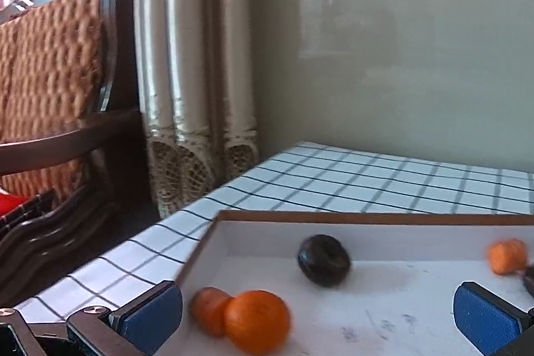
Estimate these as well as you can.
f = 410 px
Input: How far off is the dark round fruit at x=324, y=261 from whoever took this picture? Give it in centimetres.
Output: 31.8
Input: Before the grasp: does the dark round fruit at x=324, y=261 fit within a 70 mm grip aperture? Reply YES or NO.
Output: YES
